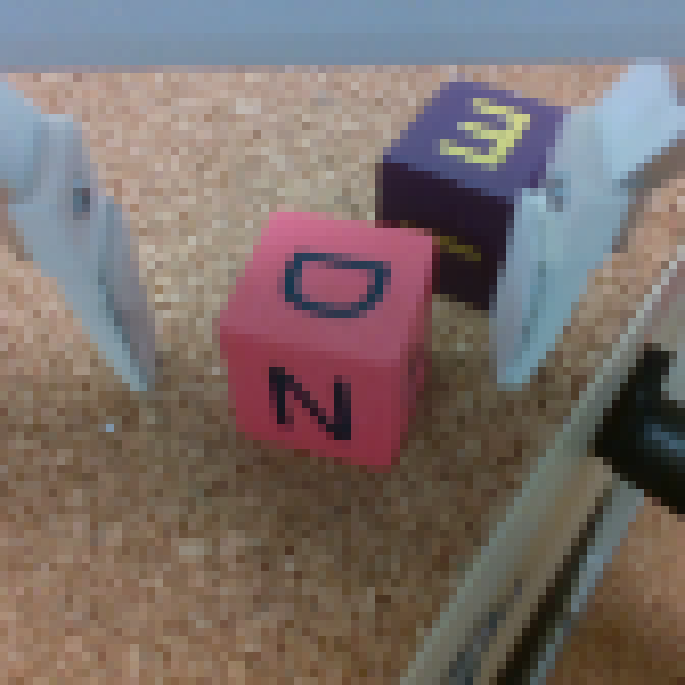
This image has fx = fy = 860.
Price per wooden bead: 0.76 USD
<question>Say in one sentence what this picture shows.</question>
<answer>Two lettered cubes, one pinkish-red and one purple, sit on a speckled brown surface between the pale jaws of a gripper.</answer>
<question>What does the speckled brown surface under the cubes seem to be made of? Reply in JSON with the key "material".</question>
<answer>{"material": "cork"}</answer>
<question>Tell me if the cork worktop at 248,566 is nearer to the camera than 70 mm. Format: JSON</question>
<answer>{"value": false}</answer>
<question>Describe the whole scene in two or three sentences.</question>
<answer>A pinkish-red cube with dark letters sits on a speckled brown surface, with a purple cube with yellow markings behind it. Two pale gripper jaws reach in from the left and right. A pale-edged object with a dark part is partly visible at the lower right, and a bluish-grey band runs along the top.</answer>
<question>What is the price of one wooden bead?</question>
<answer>0.76 USD</answer>
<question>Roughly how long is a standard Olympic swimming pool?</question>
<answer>A standard Olympic swimming pool is 50 metres long.</answer>
